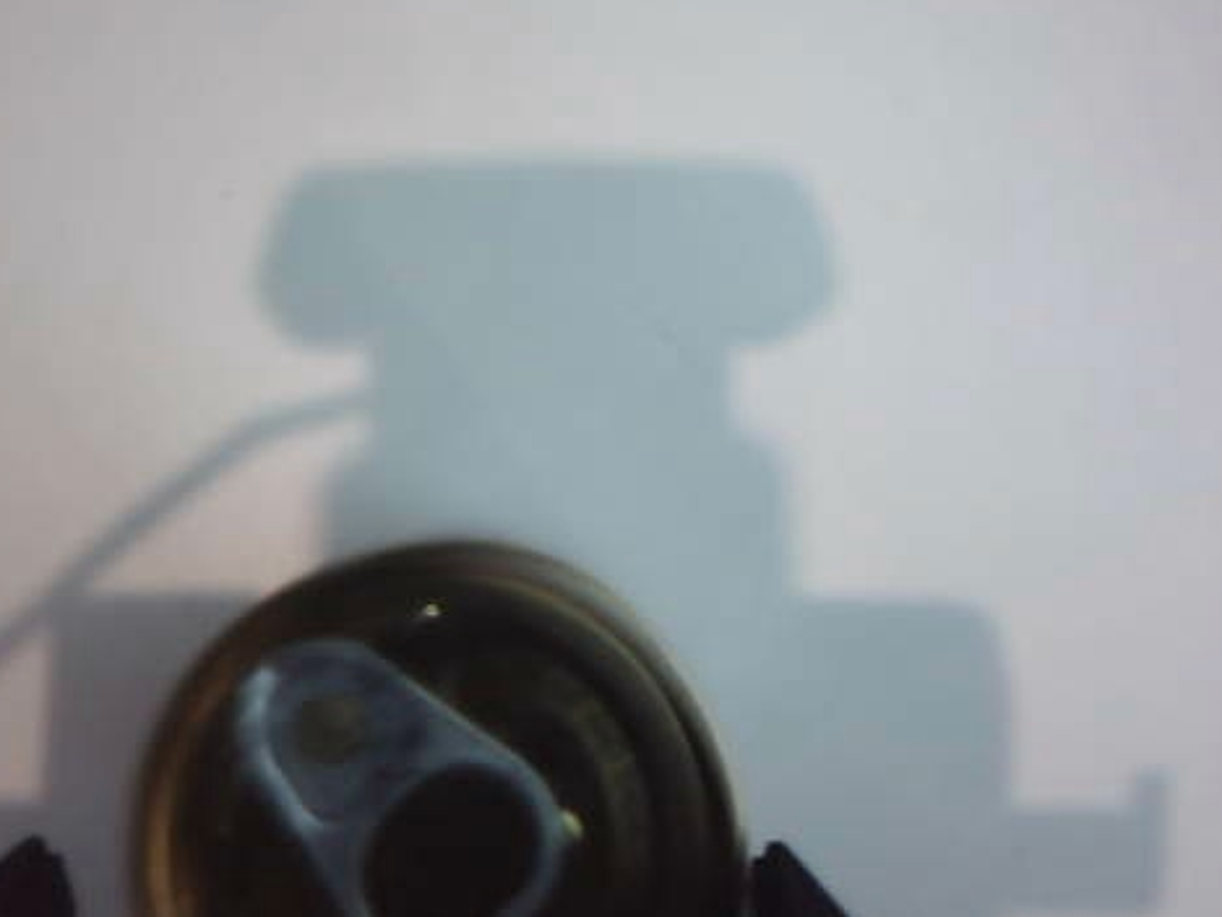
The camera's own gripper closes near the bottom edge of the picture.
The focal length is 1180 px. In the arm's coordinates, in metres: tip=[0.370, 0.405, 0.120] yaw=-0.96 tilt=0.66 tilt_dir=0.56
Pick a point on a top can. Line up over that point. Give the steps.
Top can: at (439, 827)
Spot straight below the gripper: (422, 854)
Error right in the picture ≈ 0.002 m
Error up in the picture ≈ 0.002 m
Picture right, in the arm's axes = (cos(yaw), sin(yaw)) = (cos(-0.96), sin(-0.96)) = (0.574, -0.819)
Picture up, in the arm's axes = (-sin(yaw), cos(yaw)) = (0.819, 0.574)
Move = error right × picture right + error up × picture up = 0.002 × (0.574, -0.819) + 0.002 × (0.819, 0.574) = (0.003, 0.000) m
New position = tip + move = (0.370, 0.405) + (0.003, 0.000) = (0.373, 0.405) m
Distance to move = √(0.003² + 0.000²) = 0.003 m
Lined up before moving (within 0.02 m)? 0.003 < 0.02, so yes
